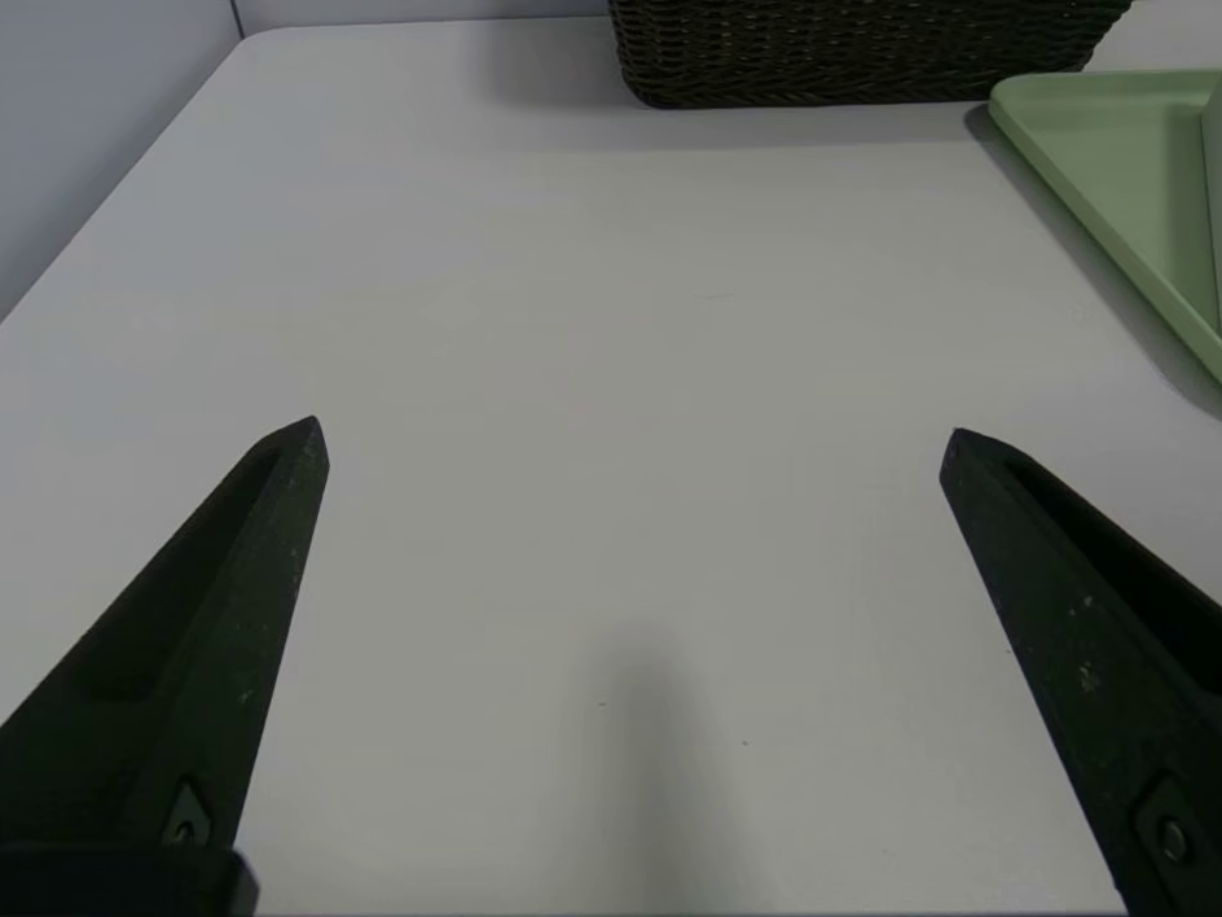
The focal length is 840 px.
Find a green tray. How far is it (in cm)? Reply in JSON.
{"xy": [1100, 127], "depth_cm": 40.1}
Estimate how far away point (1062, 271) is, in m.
0.32
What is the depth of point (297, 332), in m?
0.31
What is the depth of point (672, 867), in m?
0.17
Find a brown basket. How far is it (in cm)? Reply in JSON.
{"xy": [715, 53], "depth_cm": 40.8}
